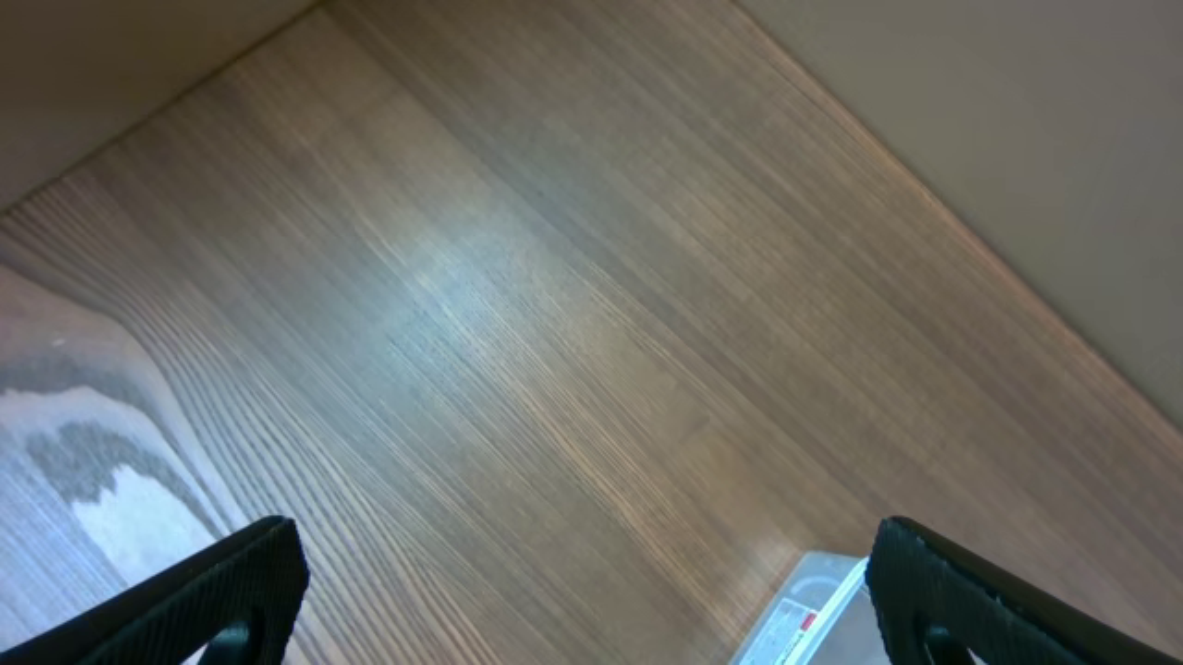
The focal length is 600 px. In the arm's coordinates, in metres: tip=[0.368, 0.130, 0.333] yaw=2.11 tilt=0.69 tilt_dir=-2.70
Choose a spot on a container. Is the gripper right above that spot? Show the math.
Container: at (816, 628)
Going straight down, the gripper lands at: (550, 489)
Gap right in the picture ≈ 0.151 m
Gap up in the picture ≈ -0.074 m
Picture right, in the arm's axes = (cos(yaw), sin(yaw)) = (cos(2.11), sin(2.11)) = (-0.513, 0.858)
Picture up, in the arm's axes = (-sin(yaw), cos(yaw)) = (-0.858, -0.513)
Move = gap right × picture right + gap up × picture up = 0.151 × (-0.513, 0.858) + (-0.074) × (-0.858, -0.513) = (-0.014, 0.168) m
Goal = tip + move = (0.368, 0.130) + (-0.014, 0.168) = (0.354, 0.298) m
Length of the move = √((-0.014)² + 0.168²) = 0.169 m
Lined up (within 0.02 m)? 0.169 ≥ 0.02, so no
